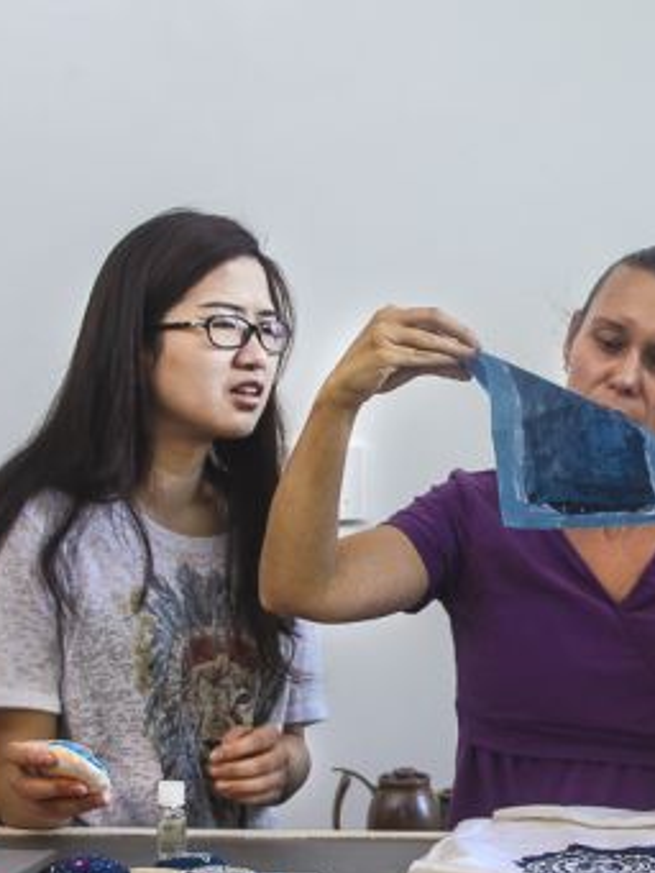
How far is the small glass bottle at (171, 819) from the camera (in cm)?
148.3
